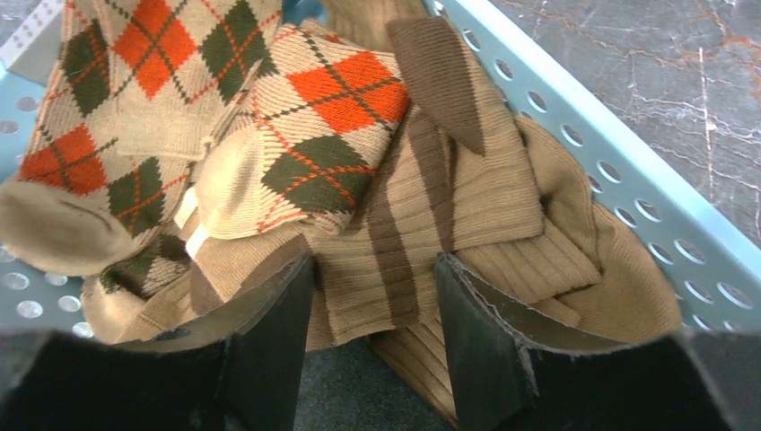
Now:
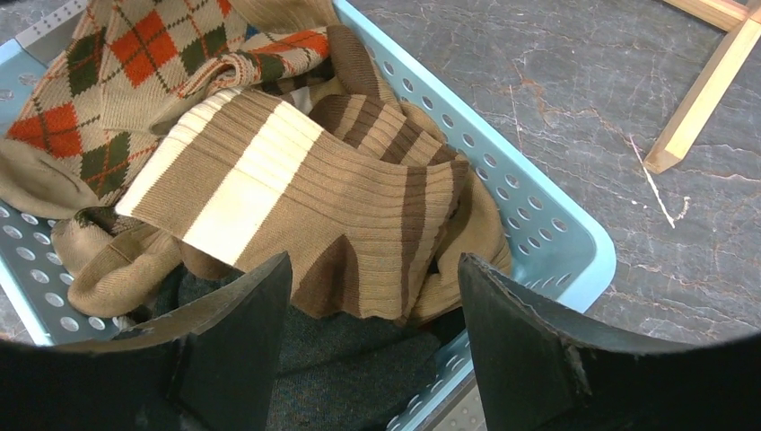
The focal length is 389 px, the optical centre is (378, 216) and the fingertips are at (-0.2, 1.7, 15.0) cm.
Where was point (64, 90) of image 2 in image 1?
[72, 110]
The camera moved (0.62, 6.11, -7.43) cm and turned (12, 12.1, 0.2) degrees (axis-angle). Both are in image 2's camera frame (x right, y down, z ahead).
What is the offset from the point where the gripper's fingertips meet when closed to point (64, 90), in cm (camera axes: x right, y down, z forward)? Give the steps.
Same point in image 1: (72, 110)
Lens distortion: small
With the camera's turn undone = (72, 110) rotated by (-12, -12.1, -0.2) degrees = (-73, 182)
Parallax in x = -73 - 64 = -137 px
Pixels from centre = -73 - 378 = -451 px
Depth = (focal length * move right - pixels from centre * move ahead) / parallax = (389 * 0.62 - (-451) * (-7.43)) / (-137) = (241.18 - 3350.93) / (-137) = -3109.75 / (-137) = 22.7 cm
Right of the camera ≈ -18.6 cm
Down from the camera ≈ -7.5 cm
From the fingertips = (right, down, depth) - fingertips = (-18.6, -7.5, 22.7) - (-0.2, 1.7, 15.0) = (-18.4, -9.2, 7.7) cm
Between the fingers? no
